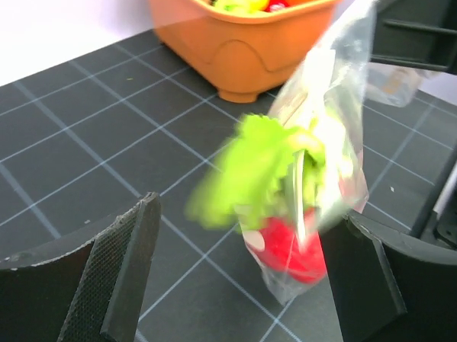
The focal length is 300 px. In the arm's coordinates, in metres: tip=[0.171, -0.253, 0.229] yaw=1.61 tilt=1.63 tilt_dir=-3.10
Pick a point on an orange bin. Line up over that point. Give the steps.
Orange bin: at (246, 55)
Spot straight below the gripper: (230, 327)
Offset right in the image ≈ 0.015 m
Offset up in the image ≈ 0.360 m
Image right, in the arm's axes = (cos(yaw), sin(yaw)) = (cos(1.61), sin(1.61)) = (-0.039, 0.999)
Image up, in the arm's axes = (-sin(yaw), cos(yaw)) = (-0.999, -0.039)
Move = offset right × image right + offset up × image up = 0.015 × (-0.039, 0.999) + 0.360 × (-0.999, -0.039) = (-0.360, 0.001) m
New position = tip + move = (0.171, -0.253) + (-0.360, 0.001) = (-0.189, -0.252) m
Length of the move = √((-0.360)² + 0.001²) = 0.360 m
Lined up already (within 0.02 m)? 0.360 ≥ 0.02, so no
